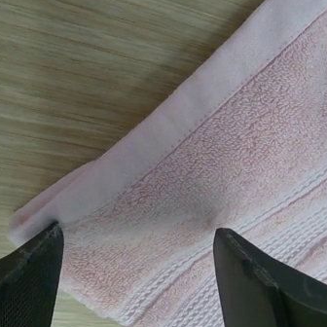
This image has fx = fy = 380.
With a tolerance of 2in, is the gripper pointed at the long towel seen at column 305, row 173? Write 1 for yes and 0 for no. 0
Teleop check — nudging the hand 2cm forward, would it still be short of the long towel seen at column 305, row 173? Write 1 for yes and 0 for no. 1
